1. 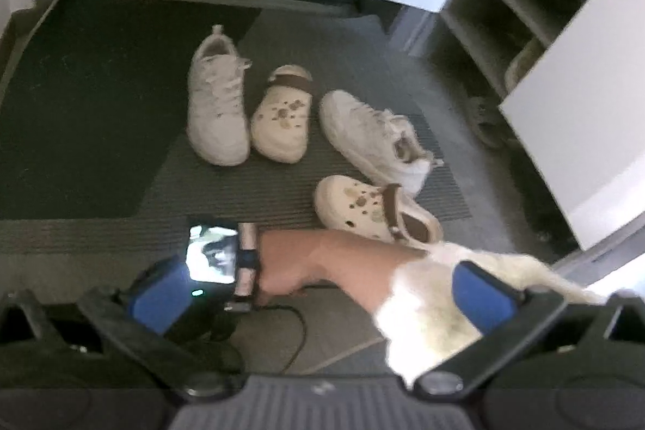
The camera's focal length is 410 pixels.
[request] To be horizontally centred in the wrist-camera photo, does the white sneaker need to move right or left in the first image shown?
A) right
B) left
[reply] A
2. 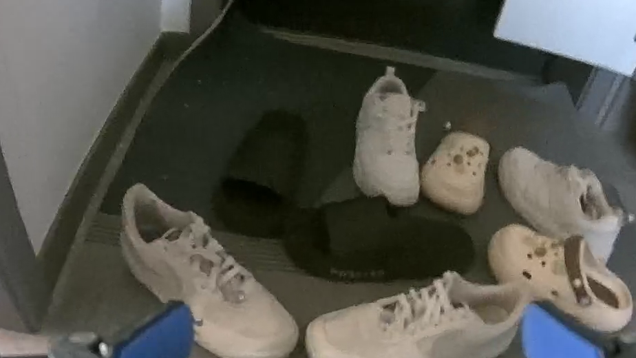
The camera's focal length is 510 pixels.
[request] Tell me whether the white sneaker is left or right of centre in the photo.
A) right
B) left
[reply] B
